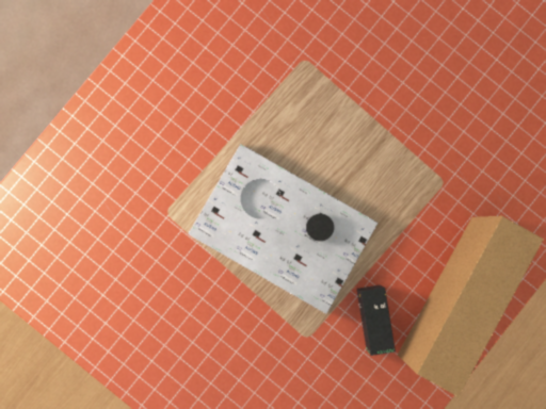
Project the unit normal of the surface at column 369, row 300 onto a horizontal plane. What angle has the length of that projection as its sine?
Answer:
~0 deg
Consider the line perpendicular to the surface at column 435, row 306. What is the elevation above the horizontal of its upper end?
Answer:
~0 deg
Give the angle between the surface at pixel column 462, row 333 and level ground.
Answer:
~0 deg
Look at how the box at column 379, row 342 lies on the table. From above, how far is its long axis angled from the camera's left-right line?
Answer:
~81 deg
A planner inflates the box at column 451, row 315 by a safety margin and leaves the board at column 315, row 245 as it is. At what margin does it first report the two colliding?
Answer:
~111 mm
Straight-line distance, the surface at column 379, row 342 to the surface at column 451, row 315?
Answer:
~107 mm
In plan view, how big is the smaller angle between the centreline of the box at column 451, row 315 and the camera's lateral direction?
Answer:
~61 deg
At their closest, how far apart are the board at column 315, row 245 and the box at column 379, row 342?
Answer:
~21 mm
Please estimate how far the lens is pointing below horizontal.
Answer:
~88 deg
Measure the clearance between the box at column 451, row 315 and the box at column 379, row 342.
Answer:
~14 mm
